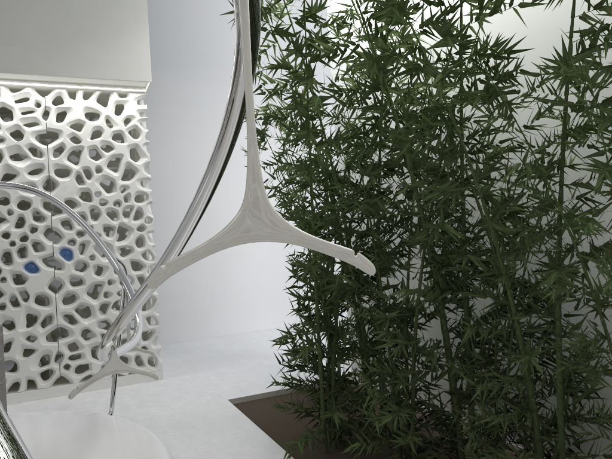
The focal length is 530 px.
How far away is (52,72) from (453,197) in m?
4.15

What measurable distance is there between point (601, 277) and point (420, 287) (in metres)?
0.94

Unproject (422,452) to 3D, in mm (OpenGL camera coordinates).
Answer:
(710, -1363, -3236)

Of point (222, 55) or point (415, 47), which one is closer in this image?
point (415, 47)

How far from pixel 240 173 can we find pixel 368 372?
19.0 feet

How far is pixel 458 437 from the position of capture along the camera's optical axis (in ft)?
10.1

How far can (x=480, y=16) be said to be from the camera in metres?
2.41

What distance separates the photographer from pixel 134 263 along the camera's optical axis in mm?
6687

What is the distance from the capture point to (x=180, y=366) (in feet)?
20.6

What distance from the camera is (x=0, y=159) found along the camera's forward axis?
620cm

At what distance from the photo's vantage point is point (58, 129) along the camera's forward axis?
5409mm

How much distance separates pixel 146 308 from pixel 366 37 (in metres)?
4.01

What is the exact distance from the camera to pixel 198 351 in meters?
7.11

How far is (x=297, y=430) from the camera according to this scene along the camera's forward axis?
4.05 m

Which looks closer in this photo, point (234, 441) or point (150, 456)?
point (150, 456)

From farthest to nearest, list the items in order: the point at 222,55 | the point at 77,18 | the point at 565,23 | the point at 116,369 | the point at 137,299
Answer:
the point at 222,55 > the point at 77,18 > the point at 565,23 > the point at 116,369 > the point at 137,299

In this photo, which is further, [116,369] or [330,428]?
[330,428]

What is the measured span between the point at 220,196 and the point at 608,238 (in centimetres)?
640

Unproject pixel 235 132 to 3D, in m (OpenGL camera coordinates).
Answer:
(-0.21, 0.29, -1.58)

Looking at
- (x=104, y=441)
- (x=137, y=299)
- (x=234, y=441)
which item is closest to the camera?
(x=137, y=299)

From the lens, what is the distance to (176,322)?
26.3 ft

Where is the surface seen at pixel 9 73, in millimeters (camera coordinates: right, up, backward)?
(-2822, 1484, -5051)

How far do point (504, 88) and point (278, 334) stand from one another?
6176 mm
